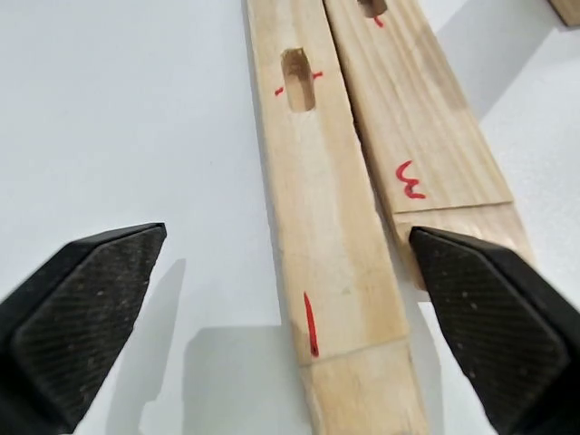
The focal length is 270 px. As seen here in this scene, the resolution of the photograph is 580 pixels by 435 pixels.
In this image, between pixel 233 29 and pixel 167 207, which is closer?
pixel 167 207

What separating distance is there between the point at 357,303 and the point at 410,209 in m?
0.04

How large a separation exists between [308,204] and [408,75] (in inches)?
3.14

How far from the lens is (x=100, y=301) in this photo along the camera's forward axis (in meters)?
0.07

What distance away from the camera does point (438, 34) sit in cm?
13.4

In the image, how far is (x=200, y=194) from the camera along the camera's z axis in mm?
127

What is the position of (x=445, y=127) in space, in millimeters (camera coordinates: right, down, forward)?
(64, -39, 111)

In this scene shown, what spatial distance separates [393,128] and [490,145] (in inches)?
1.65

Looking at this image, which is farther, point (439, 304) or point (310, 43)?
point (310, 43)

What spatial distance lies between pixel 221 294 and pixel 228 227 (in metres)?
0.03

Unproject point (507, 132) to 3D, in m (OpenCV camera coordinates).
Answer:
(0.092, -0.038, 0.115)

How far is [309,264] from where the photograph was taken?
8.5 centimetres

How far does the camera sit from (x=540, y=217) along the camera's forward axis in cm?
10.4

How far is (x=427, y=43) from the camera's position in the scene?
12.5 centimetres

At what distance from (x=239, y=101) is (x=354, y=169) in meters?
0.07

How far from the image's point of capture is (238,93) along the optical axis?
5.58 inches

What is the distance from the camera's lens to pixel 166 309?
113 mm

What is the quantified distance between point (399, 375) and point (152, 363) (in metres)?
0.09

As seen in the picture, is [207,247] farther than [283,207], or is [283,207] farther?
[207,247]

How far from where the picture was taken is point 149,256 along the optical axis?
0.287 ft

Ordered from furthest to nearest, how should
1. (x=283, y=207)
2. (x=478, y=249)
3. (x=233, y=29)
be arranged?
(x=233, y=29) > (x=283, y=207) > (x=478, y=249)

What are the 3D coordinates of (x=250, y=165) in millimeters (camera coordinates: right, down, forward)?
(-18, -28, 128)

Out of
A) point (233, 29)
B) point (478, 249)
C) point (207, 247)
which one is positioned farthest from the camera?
point (233, 29)
